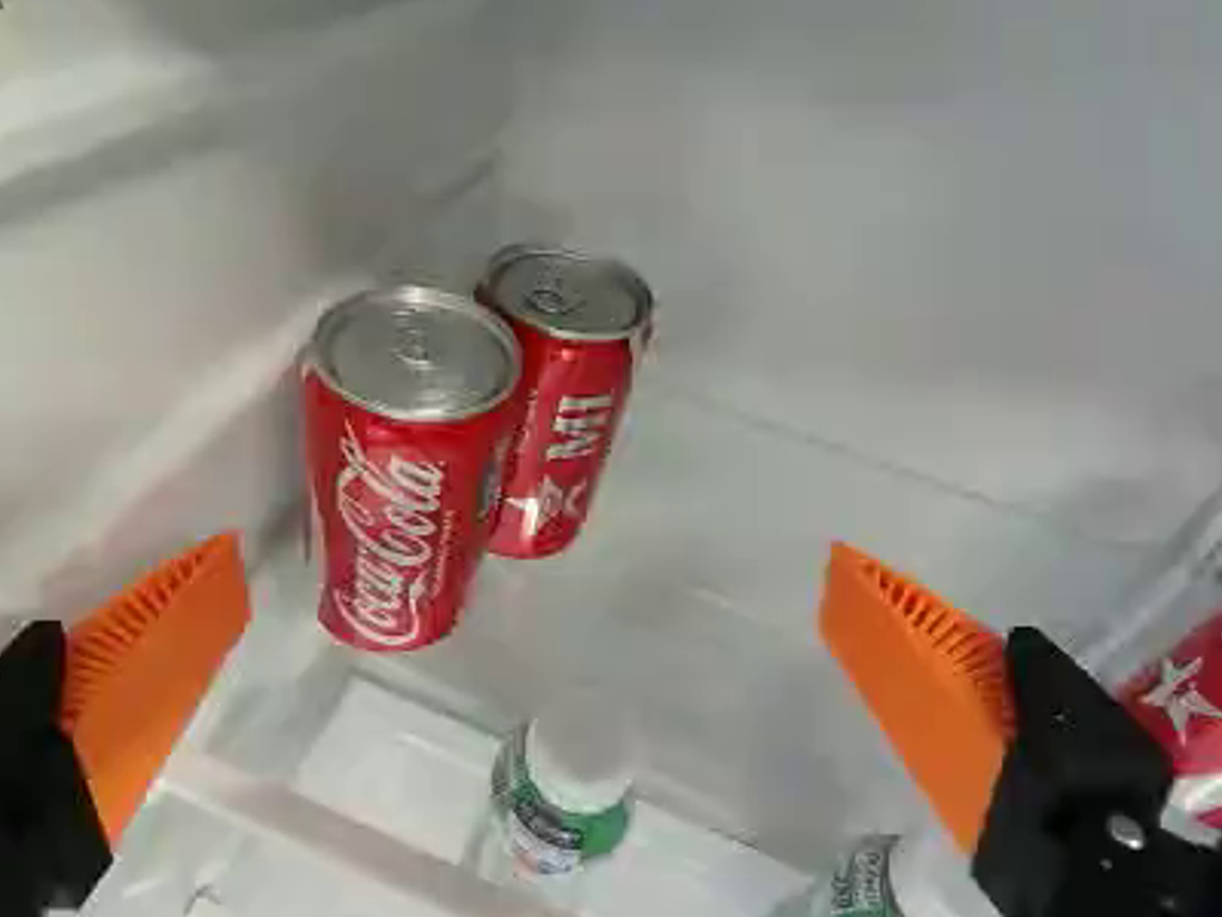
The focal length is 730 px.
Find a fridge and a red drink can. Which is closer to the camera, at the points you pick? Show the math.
Fridge: at (991, 19), depth ~ 27.3 cm
Red drink can: at (578, 310), depth ~ 21.9 cm
Depths: 21.9 < 27.3
Answer: red drink can
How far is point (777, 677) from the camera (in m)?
0.44
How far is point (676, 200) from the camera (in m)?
0.35
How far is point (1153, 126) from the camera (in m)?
0.27
